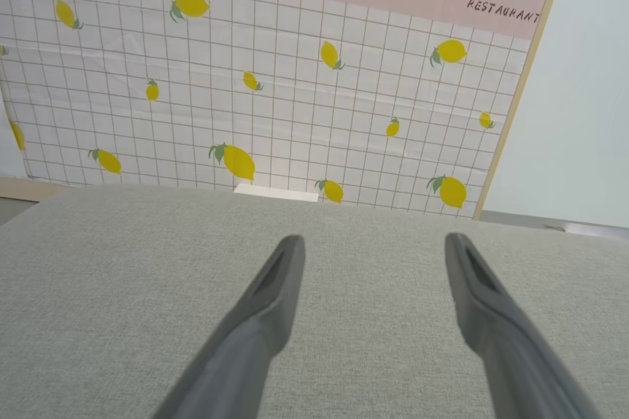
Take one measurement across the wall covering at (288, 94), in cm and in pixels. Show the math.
Actual span ≈ 125.0 cm
Edge pixels: (4, 94), (513, 94)
Apparent span = 513 − 4 = 509 px
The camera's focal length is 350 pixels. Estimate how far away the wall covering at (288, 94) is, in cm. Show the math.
Distance from the camera = focal length × actual span / apparent span = 350 × 125.0 / 509 = 86.0 cm
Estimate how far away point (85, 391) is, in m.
0.201
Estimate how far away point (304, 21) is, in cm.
77.8
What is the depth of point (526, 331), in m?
0.071
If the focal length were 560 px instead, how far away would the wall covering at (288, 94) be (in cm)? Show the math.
Distance from the camera = focal length × actual span / apparent span = 560 × 125.0 / 509 = 137.5 cm
